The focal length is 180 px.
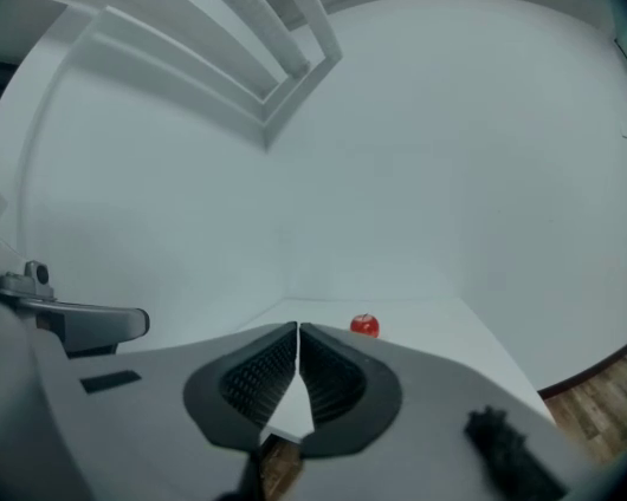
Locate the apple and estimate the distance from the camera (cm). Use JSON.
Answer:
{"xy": [364, 325], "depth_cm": 48.8}

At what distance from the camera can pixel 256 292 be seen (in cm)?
75.7

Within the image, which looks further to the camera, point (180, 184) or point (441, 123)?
point (441, 123)

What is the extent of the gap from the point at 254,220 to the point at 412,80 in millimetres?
977

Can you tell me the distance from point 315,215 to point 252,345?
0.754m

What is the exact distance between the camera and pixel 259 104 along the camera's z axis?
2.719 feet

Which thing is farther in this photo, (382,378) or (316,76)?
(316,76)

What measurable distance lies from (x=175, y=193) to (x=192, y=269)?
252mm

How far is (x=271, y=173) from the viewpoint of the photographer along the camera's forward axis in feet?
2.850

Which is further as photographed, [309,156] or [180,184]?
[309,156]

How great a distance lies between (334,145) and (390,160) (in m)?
0.260

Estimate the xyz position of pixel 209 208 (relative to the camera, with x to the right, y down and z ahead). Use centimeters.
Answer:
(-37.2, -14.7, 56.8)

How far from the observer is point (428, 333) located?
0.456 m

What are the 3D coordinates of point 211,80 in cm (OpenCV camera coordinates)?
(-44.8, -75.3, 51.5)

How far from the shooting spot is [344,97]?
2.213 ft

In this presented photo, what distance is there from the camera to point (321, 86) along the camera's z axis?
0.706 m

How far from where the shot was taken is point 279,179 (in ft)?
2.803

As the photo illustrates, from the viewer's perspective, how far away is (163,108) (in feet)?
1.199
